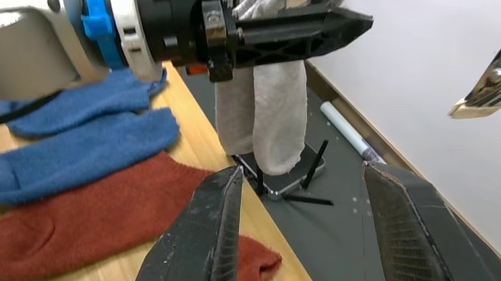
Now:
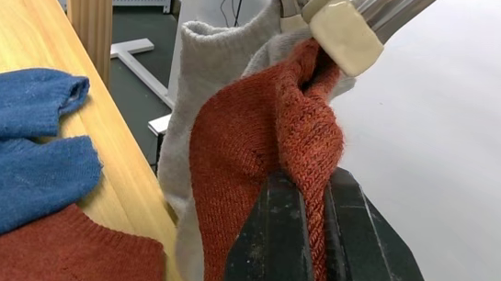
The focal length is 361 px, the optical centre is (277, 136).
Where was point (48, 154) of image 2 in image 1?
[144, 120]
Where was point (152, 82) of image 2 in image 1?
hidden
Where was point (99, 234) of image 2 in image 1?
[180, 169]
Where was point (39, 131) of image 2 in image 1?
[137, 106]
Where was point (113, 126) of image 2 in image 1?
[185, 100]
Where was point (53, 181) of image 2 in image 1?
[149, 137]
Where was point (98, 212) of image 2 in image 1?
[179, 156]
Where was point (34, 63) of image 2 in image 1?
hidden
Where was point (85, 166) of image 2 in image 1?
[168, 127]
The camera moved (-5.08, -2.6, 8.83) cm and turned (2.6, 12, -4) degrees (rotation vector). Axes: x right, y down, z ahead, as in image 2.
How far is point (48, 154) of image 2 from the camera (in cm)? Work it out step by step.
Match in image 1: (144, 120)
Lens distortion: small
With the camera's turn undone = (144, 120) rotated by (-2.6, -12, 4) degrees = (51, 123)
Shift in y = 123 − 154 = -31 px
Pixels from centre = 123 − 136 = -13 px
Depth = (focal length × move down − pixels from centre × move ahead) / shift = (361 × (-2.6) − (-13) × 8.83) / (-31) = (-938.6 − (-114.79)) / (-31) = -823.81 / (-31) = 26.6 cm
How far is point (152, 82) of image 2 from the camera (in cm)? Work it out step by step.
Match in image 1: hidden, so can't triangulate
Depth by eye ≈ 128.0 cm
